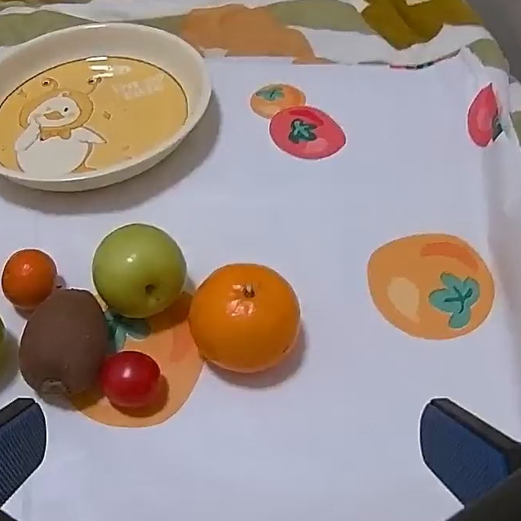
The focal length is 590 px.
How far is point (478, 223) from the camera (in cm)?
39.6
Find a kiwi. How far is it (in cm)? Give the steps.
Position in the image: (63, 347)
Endpoints: (20, 339), (107, 344)
Apparent span = √((107 - 20)² + (344 - 339)²) = 87 px
Actual span ≈ 4.9 cm
Distance from the camera = focal length × actual span / apparent span = 590 × 4.9 / 87 = 33.2 cm
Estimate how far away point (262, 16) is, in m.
0.829
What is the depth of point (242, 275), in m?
0.315
